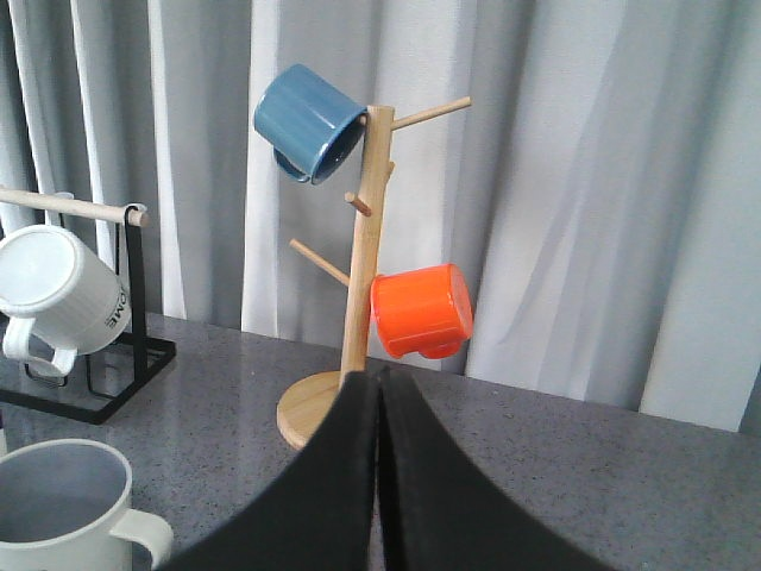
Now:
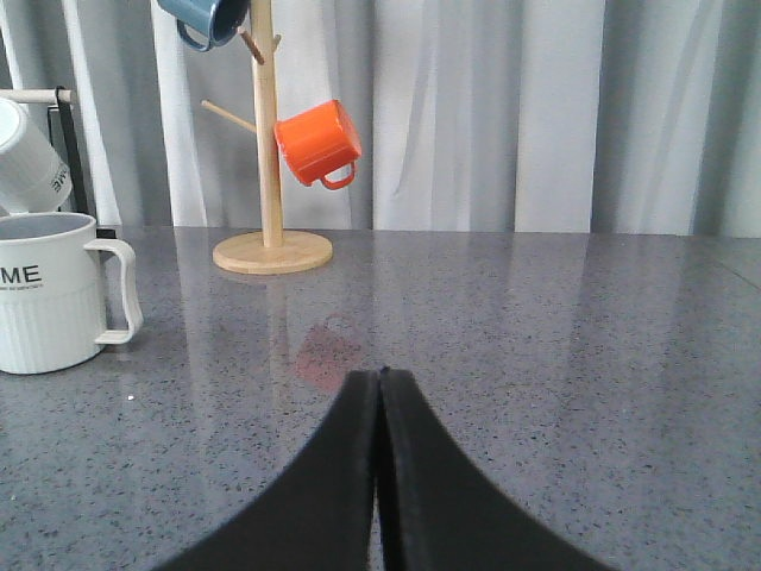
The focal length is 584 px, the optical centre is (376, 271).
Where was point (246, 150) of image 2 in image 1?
[333, 258]
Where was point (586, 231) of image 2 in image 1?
[733, 430]
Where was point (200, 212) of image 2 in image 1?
[272, 322]
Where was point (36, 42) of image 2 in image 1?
[119, 114]
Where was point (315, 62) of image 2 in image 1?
[429, 189]
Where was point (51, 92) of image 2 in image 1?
[121, 212]
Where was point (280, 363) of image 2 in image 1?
out of view
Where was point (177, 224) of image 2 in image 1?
[246, 330]
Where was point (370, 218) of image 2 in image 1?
[464, 359]
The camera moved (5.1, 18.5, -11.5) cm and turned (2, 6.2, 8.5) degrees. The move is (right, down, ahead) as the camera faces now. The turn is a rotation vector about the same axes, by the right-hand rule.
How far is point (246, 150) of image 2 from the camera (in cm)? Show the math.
In image 1: (333, 258)
Lens distortion: small
With the camera's turn undone = (333, 258) rotated by (-2, -6.2, -8.5) degrees = (269, 290)
Disparity in y = 290 - 150 = 140 px
Pixels from centre = 290 - 271 = 19 px
Depth = (focal length × move down - pixels from centre × move ahead) / disparity = (584 × 18.5 - 19 × (-11.5)) / 140 = (10804 - (-218.5)) / 140 = 11022.5 / 140 = 78.7 cm
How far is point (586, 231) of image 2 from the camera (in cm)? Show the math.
In image 1: (733, 430)
Lens distortion: small
With the camera's turn undone = (733, 430) rotated by (-2, -6.2, -8.5) degrees = (673, 394)
Disparity in y = 394 - 231 = 163 px
Pixels from centre = 394 - 271 = 123 px
Depth = (focal length × move down - pixels from centre × move ahead) / disparity = (584 × 18.5 - 123 × (-11.5)) / 163 = (10804 - (-1414.5)) / 163 = 12218.5 / 163 = 75.0 cm
